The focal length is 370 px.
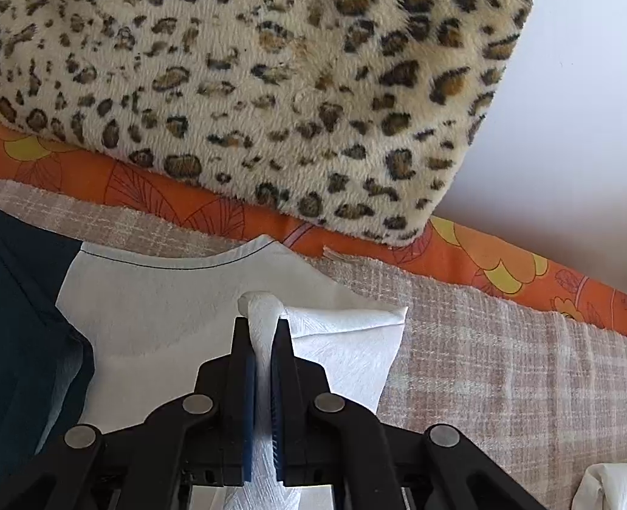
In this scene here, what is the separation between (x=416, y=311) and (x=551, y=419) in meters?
0.155

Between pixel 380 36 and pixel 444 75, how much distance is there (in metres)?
0.042

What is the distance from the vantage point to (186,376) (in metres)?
0.177

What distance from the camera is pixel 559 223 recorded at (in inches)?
14.96

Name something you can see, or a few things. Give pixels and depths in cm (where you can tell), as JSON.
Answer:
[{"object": "plain white wall", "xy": [617, 62]}, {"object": "plush leopard cushion", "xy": [270, 32], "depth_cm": 18.9}, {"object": "checked throw", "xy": [526, 368], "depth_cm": 25.2}, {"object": "orange floral cover", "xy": [526, 276], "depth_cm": 31.9}]

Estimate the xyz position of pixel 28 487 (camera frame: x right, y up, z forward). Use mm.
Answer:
(-48, -43, 43)

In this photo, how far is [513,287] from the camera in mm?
304

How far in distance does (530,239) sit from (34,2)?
53.7cm

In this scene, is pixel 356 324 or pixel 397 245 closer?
pixel 356 324

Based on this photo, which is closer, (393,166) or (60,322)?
(60,322)

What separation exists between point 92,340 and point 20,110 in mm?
189

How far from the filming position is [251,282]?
21.3 centimetres

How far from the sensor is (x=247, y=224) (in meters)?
0.246

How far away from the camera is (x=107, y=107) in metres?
0.209

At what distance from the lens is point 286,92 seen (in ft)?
0.690

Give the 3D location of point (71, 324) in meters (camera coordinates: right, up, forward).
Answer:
(-0.127, -0.039, 0.169)

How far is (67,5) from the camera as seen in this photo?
165mm

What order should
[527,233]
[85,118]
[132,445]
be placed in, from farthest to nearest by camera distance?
[527,233] > [85,118] > [132,445]
